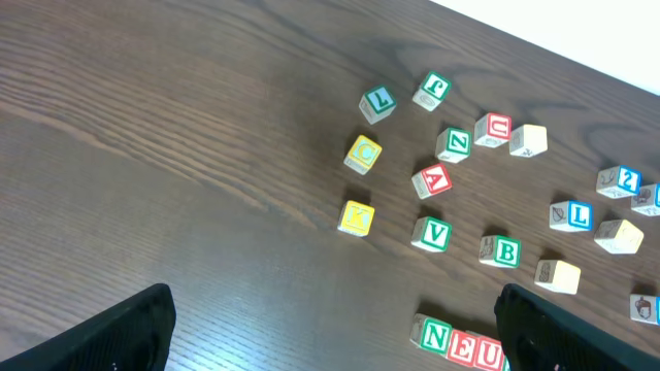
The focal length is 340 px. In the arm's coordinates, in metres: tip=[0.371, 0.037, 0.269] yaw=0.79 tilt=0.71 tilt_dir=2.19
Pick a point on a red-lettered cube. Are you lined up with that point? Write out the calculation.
Red-lettered cube: at (431, 181)
Spot straight below the gripper: (293, 276)
Gap right in the picture ≈ 0.148 m
Gap up in the picture ≈ 0.104 m
Picture right, in the arm's axes = (cos(yaw), sin(yaw)) = (cos(0.79), sin(0.79)) = (0.704, 0.710)
Picture up, in the arm's axes = (-sin(yaw), cos(yaw)) = (-0.710, 0.704)
Move = gap right · picture right + gap up · picture up = 0.148 · (0.704, 0.710) + 0.104 · (-0.710, 0.704) = (0.030, 0.178) m
New position = tip + move = (0.371, 0.037) + (0.030, 0.178) = (0.401, 0.215) m
Length of the move = √(0.030² + 0.178²) = 0.181 m
Lined up (within 0.02 m)? 0.181 ≥ 0.02, so no
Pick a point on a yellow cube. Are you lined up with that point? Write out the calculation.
Yellow cube: at (356, 217)
Spot straight below the gripper: (293, 276)
Gap right in the picture ≈ 0.062 m
Gap up in the picture ≈ 0.061 m
Picture right, in the arm's axes = (cos(yaw), sin(yaw)) = (cos(0.79), sin(0.79)) = (0.704, 0.710)
Picture up, in the arm's axes = (-sin(yaw), cos(yaw)) = (-0.710, 0.704)
Move = gap right · picture right + gap up · picture up = 0.062 · (0.704, 0.710) + 0.061 · (-0.710, 0.704) = (0.000, 0.087) m
New position = tip + move = (0.371, 0.037) + (0.000, 0.087) = (0.371, 0.124) m
Length of the move = √(0.000² + 0.087²) = 0.087 m
Lined up (within 0.02 m)? 0.087 ≥ 0.02, so no
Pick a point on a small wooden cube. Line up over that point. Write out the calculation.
Small wooden cube: at (558, 274)
Spot straight below the gripper: (293, 276)
Gap right in the picture ≈ 0.291 m
Gap up in the picture ≈ 0.005 m
Picture right, in the arm's axes = (cos(yaw), sin(yaw)) = (cos(0.79), sin(0.79)) = (0.704, 0.710)
Picture up, in the arm's axes = (-sin(yaw), cos(yaw)) = (-0.710, 0.704)
Move = gap right · picture right + gap up · picture up = 0.291 · (0.704, 0.710) + 0.005 · (-0.710, 0.704) = (0.201, 0.210) m
New position = tip + move = (0.371, 0.037) + (0.201, 0.210) = (0.572, 0.247) m
Length of the move = √(0.201² + 0.210²) = 0.291 m
Lined up already (within 0.02 m)? 0.291 ≥ 0.02, so no
